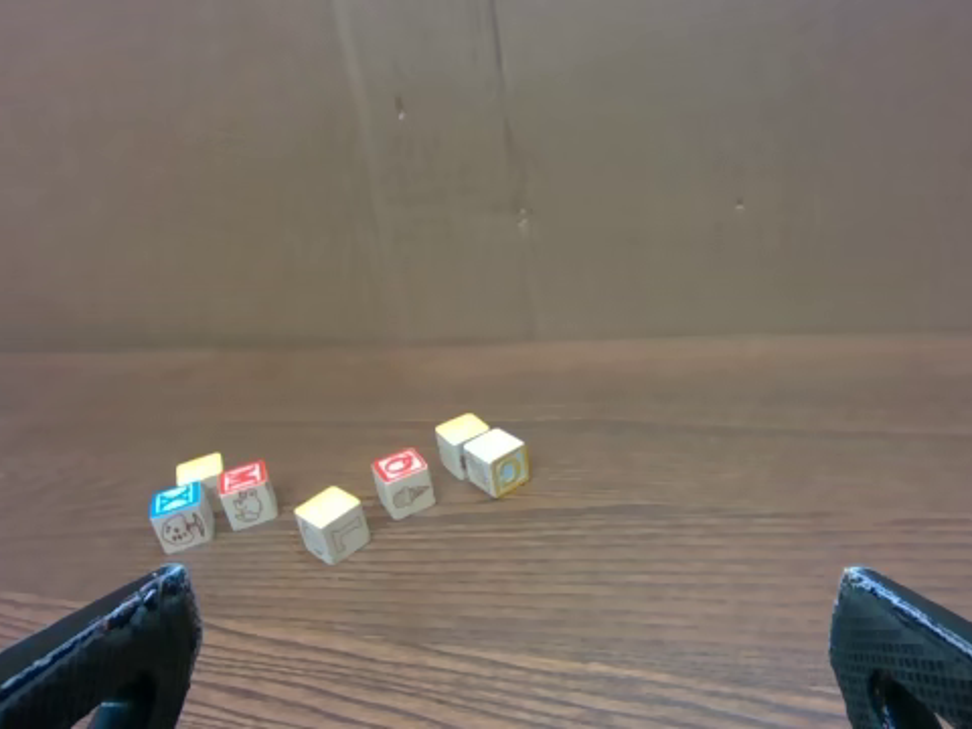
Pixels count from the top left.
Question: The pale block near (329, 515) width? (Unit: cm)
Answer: I'd put it at 4.2 centimeters.

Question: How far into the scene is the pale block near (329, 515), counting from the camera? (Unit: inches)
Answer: 15.4 inches from the camera.

